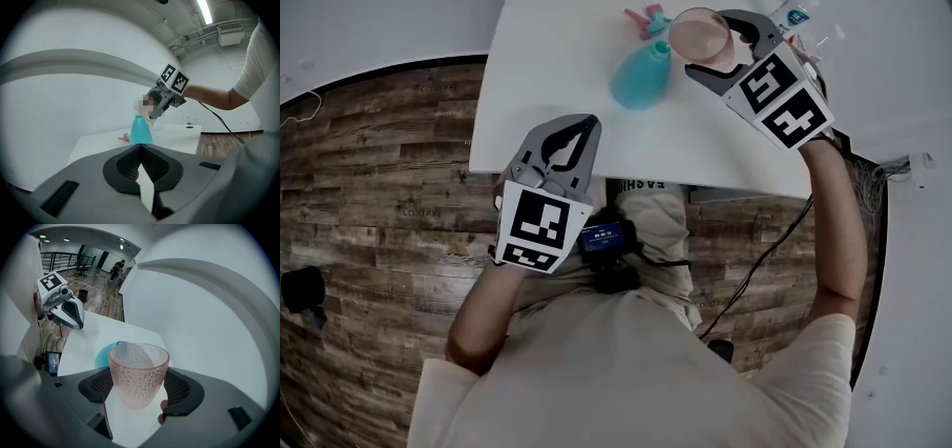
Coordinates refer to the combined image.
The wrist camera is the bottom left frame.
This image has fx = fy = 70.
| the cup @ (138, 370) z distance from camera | 0.05m |
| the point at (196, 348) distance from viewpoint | 0.37m |
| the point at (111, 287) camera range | 2.80m |
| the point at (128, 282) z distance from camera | 2.38m |
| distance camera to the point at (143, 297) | 1.14m |
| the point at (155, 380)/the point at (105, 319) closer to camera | The point at (155, 380) |
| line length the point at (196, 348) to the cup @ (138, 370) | 0.51m |
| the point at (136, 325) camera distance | 1.10m |
